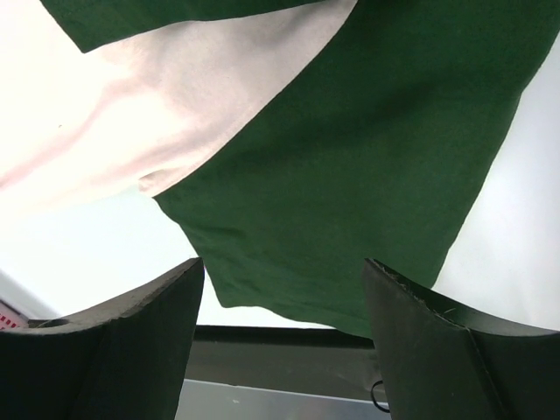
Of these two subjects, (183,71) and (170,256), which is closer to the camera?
(183,71)

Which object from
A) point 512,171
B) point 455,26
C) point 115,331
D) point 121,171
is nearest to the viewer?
point 115,331

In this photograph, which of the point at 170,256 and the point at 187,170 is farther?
the point at 170,256

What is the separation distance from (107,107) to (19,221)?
24.6 centimetres

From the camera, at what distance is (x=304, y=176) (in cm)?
21.6

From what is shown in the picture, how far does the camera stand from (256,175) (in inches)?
8.80

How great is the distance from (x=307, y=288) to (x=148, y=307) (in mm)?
222

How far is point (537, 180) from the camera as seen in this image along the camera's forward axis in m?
0.188

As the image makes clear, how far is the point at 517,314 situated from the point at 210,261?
10.06 inches

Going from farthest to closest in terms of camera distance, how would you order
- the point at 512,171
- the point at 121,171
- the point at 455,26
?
the point at 121,171
the point at 512,171
the point at 455,26

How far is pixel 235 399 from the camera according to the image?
1.799 ft

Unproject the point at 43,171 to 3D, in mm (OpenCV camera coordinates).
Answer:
(-220, -45, 317)

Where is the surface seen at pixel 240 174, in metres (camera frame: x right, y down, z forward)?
(-0.024, -0.030, 0.225)

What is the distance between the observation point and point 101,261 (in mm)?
403

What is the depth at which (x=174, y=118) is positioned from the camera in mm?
222

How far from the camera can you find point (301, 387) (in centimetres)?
44.5

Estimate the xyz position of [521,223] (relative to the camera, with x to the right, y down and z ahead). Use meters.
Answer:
(0.156, 0.002, 0.209)

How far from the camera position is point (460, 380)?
2.53 inches

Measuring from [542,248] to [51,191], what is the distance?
416 mm

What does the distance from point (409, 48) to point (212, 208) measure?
16.2 cm

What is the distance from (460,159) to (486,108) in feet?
0.097

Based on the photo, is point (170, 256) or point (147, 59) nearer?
point (147, 59)

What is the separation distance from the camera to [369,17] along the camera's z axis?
14.8 cm
